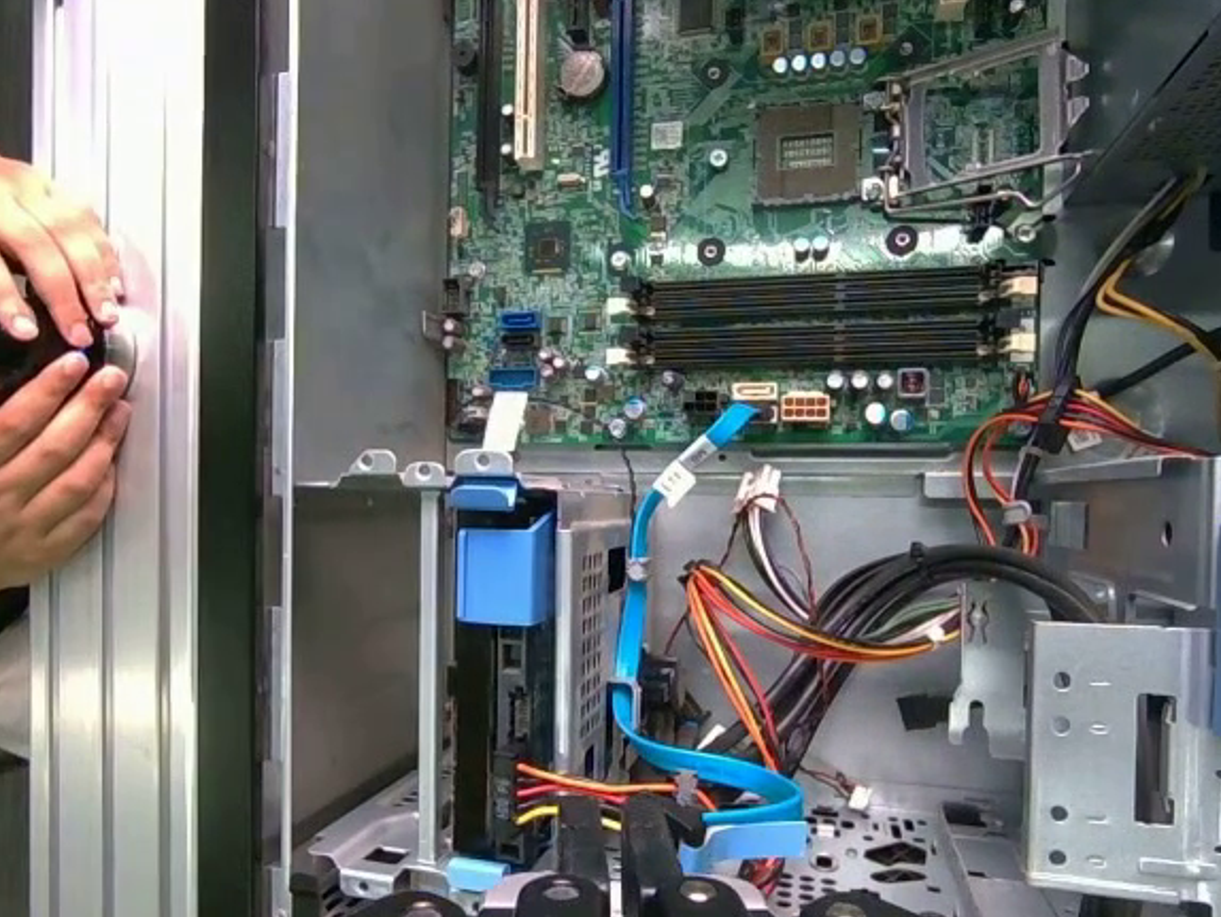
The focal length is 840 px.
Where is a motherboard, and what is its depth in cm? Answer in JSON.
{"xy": [771, 198], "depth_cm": 34.6}
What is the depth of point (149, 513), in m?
0.461
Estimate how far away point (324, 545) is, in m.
0.300
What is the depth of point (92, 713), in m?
0.472
